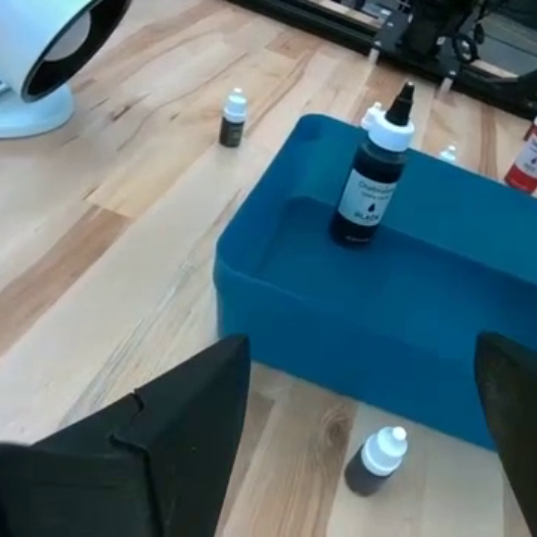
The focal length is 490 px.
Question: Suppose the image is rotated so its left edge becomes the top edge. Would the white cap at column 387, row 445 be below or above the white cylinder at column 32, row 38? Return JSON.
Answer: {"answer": "below"}

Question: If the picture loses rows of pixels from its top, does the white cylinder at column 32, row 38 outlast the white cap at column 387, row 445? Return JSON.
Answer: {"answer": "no"}

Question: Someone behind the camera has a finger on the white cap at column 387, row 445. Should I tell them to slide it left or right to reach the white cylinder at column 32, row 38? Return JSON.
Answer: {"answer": "left"}

